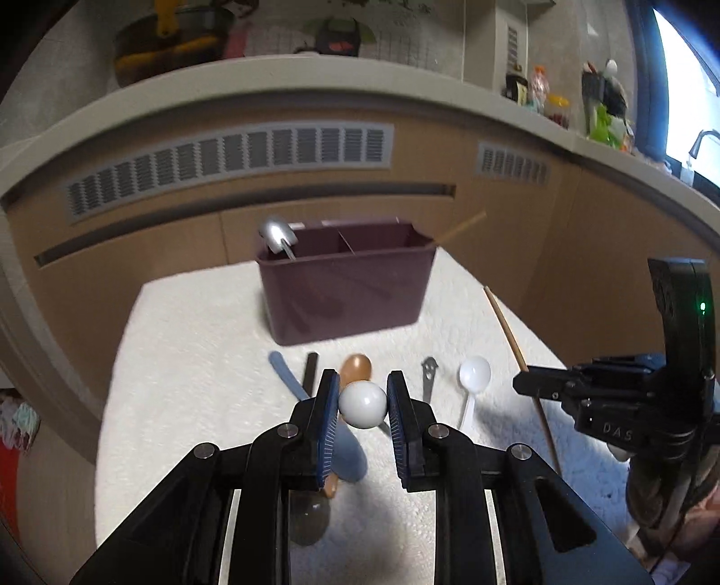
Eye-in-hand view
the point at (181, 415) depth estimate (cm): 20.1
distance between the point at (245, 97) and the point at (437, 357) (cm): 42.0
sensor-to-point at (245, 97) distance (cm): 27.9
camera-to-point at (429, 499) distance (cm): 16.5
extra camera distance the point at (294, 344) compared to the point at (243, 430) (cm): 8.5
